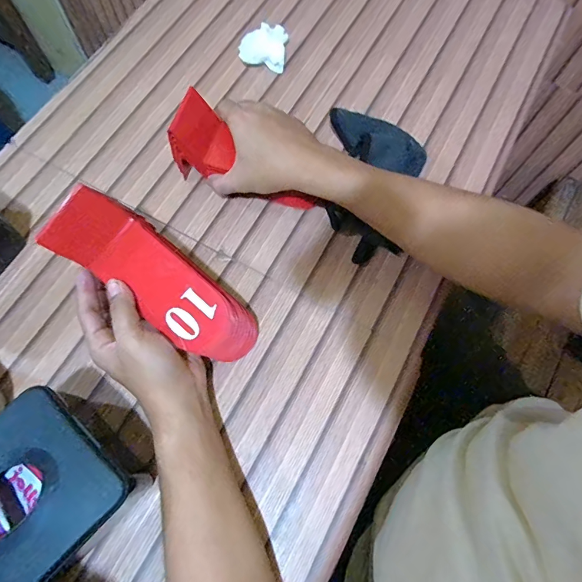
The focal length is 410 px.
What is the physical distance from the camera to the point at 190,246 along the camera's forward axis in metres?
0.453

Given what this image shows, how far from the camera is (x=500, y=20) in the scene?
1.859 ft

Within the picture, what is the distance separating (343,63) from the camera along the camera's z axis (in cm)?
55.1

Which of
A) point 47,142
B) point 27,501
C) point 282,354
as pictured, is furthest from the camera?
point 47,142

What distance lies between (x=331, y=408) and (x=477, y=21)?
1.848ft

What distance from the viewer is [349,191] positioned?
1.265 feet

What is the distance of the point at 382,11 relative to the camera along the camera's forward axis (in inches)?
22.40

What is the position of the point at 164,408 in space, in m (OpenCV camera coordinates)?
(-0.103, 0.095, 0.331)

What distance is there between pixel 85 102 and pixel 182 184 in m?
0.192

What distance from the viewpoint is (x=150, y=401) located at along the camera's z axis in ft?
1.086

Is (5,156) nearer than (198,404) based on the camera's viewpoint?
No

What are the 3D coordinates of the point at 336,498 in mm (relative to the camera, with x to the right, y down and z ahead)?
(41, 187, 371)

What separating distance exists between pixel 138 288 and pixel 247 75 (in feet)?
1.142

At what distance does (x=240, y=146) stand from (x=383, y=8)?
1.140 ft

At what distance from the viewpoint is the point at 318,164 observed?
382 millimetres

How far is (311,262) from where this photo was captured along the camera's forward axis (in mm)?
449

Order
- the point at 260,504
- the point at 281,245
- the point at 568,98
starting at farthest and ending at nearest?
the point at 568,98
the point at 281,245
the point at 260,504

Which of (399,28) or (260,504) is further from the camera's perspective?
(399,28)

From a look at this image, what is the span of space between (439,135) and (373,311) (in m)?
0.249

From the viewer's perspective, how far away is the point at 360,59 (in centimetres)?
54.8

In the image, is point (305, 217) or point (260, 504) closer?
point (260, 504)

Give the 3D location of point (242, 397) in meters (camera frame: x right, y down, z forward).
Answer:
(-0.047, 0.104, 0.399)

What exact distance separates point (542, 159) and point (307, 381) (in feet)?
2.465
